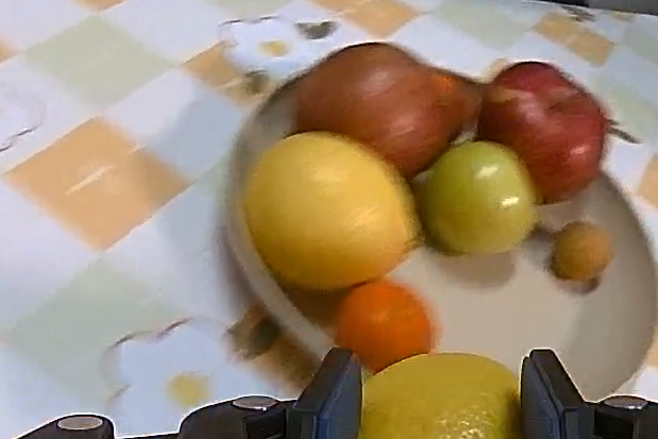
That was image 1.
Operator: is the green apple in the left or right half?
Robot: right
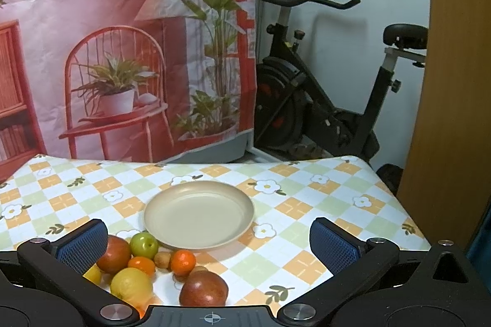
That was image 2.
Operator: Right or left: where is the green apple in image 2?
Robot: left
